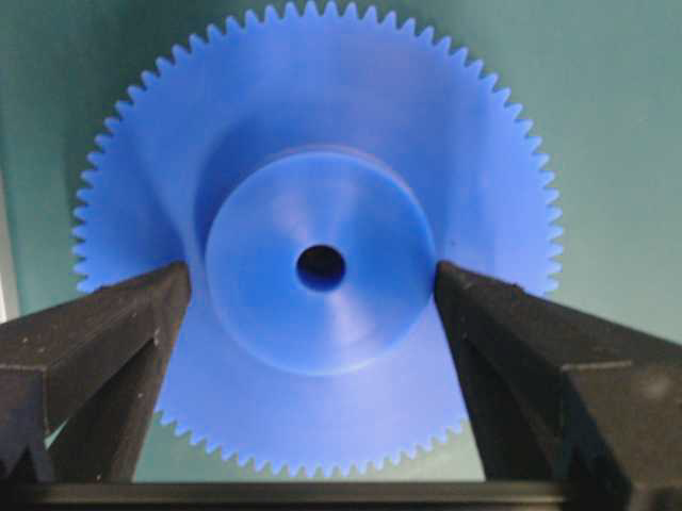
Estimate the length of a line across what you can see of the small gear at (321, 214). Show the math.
Real size ≈ 11.5 cm
Edge pixels: (177, 431), (436, 44)
Size in the image = sqrt((436 - 177)^2 + (431 - 44)^2) = 466 px
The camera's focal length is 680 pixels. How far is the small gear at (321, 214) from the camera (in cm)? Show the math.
Depth = focal length * real size / size in the image = 680 * 11.5 / 466 = 16.8 cm
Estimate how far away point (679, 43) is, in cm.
16.9
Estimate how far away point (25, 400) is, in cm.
9.1
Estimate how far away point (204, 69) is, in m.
0.15
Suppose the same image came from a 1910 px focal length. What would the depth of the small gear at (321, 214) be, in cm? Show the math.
Depth = focal length * real size / size in the image = 1910 * 11.5 / 466 = 47.1 cm
